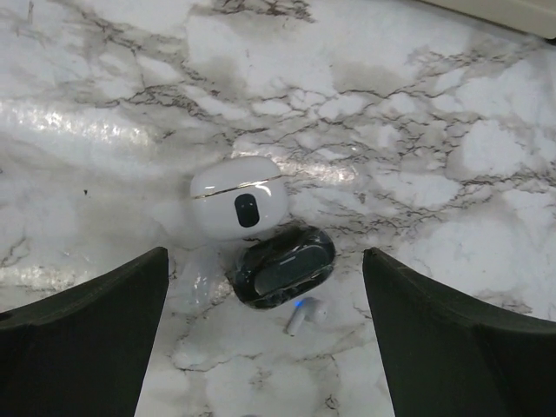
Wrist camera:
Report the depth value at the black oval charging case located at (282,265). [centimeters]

19.7 cm, roughly.

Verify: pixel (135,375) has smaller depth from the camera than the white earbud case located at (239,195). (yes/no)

yes

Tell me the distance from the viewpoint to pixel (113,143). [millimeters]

Close to 184 mm.

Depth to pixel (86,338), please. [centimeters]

8.6 cm from the camera.

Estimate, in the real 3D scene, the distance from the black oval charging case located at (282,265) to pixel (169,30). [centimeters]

~14.5 cm

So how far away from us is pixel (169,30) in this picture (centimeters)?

18.6 cm, roughly.

